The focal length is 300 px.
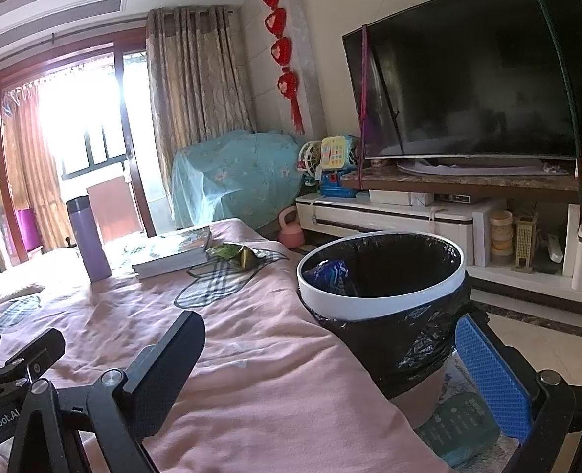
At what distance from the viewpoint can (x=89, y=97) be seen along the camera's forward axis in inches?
109.73

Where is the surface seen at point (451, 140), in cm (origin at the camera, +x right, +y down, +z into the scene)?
(67.2, -40.8, 110.1)

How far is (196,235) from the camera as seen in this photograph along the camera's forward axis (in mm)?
661

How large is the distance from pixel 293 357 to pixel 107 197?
3.799 m

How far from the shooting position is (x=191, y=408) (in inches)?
8.47

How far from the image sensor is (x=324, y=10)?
5.154 feet

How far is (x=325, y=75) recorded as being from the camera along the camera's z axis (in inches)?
70.64

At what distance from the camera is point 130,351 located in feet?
1.018

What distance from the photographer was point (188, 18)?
2128 mm

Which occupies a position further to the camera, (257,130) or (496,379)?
(257,130)

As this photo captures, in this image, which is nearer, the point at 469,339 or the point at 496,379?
the point at 496,379

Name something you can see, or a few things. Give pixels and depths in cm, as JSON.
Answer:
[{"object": "bin", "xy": [382, 301], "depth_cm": 25.5}]

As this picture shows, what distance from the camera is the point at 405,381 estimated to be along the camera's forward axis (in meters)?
0.272

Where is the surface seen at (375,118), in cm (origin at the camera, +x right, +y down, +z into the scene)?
(42.1, -60.3, 140.6)

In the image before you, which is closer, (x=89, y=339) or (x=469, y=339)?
(x=469, y=339)

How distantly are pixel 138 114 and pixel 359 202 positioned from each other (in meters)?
2.105

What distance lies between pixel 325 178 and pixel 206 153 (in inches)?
38.86

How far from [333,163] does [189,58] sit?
1755mm
